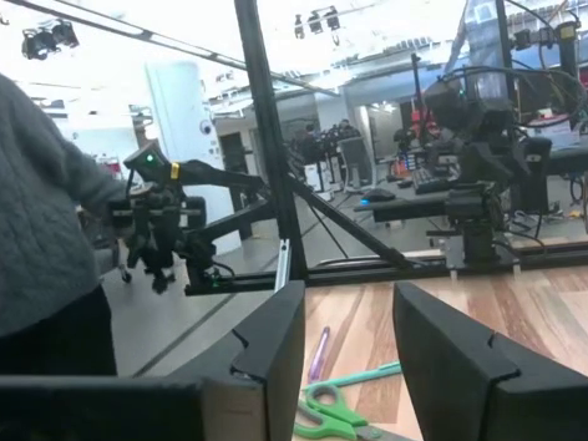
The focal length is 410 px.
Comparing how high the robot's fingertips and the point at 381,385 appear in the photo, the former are higher.
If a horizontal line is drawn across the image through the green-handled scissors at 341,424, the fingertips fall above it.
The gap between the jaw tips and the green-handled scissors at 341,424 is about 35.2 centimeters.
